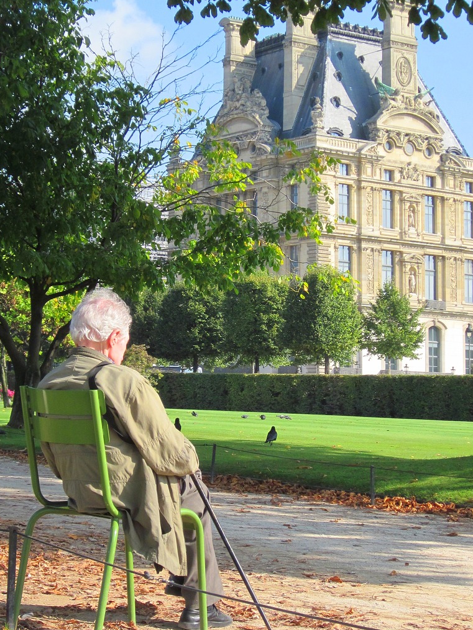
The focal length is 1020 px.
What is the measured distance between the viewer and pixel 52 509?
4.73 m

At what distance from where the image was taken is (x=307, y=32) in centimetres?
7842

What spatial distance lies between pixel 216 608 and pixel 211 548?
39 cm

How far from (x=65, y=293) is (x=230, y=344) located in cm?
4274

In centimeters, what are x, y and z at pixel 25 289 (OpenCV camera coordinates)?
(-670, -81, 3232)

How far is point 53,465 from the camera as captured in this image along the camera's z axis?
4788mm

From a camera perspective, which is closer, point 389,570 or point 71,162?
point 389,570

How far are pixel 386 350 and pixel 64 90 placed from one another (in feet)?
176

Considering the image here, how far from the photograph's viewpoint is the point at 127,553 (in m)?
4.67

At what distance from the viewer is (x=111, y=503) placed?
14.6 feet

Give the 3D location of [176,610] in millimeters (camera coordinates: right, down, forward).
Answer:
(-317, 1573, 5439)

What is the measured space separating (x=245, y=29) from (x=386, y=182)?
67.9 metres

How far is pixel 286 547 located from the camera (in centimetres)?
794

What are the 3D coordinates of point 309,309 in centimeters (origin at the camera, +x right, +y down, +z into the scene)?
(420, -32, 5890)

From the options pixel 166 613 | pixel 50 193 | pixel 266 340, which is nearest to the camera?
pixel 166 613

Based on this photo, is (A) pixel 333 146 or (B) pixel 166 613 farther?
(A) pixel 333 146

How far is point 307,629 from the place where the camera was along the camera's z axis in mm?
5151

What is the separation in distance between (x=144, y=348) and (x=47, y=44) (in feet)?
81.4

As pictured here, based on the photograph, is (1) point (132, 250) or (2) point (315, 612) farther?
(1) point (132, 250)

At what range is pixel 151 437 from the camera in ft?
14.7

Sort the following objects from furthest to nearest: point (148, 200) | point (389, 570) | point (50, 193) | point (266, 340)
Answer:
point (266, 340) > point (148, 200) > point (50, 193) > point (389, 570)

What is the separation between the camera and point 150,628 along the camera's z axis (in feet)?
16.4

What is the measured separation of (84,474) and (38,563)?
2375 mm
